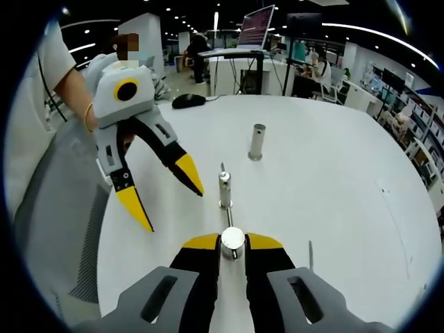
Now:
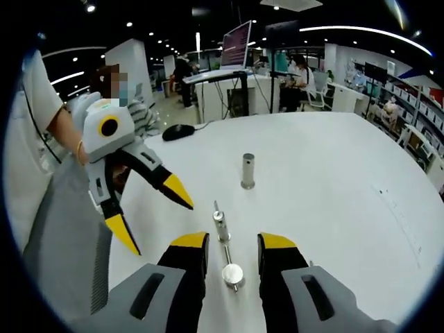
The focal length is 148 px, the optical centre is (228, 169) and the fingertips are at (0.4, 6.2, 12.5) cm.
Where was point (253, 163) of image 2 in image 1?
[263, 135]
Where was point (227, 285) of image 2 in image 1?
[225, 255]
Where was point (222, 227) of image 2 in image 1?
[226, 190]
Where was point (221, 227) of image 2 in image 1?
[225, 189]
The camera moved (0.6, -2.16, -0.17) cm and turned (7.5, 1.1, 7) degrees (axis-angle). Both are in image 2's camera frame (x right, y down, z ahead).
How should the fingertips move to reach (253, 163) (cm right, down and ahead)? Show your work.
Match in image 1: (263, 135)
Lens distortion: too large to triangulate
Depth by eye ~ 23.4 cm
Right of the camera = (x - centre x) * depth / focal length = (253 - 228) * 23.4 / 148 = 4.0 cm
Down from the camera = (y - centre y) * depth / focal length = (163 - 169) * 23.4 / 148 = -0.9 cm
From the fingertips = (right, down, depth) - fingertips = (4.0, -0.9, 23.4) - (0.4, 6.2, 12.5) = (3.6, -7.1, 10.9) cm
Would the fingertips close on that exact spot? no
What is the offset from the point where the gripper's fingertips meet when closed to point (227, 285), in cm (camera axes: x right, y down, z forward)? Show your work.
Match in image 1: (225, 255)
Lens distortion: too large to triangulate
Depth by eye ~ 14.2 cm
Right of the camera ~ -0.1 cm
Down from the camera ~ 14.4 cm
From the fingertips = (right, down, depth) - fingertips = (-0.1, 14.4, 14.2) - (0.4, 6.2, 12.5) = (-0.5, 8.2, 1.7) cm
Would the fingertips close on that exact spot? no
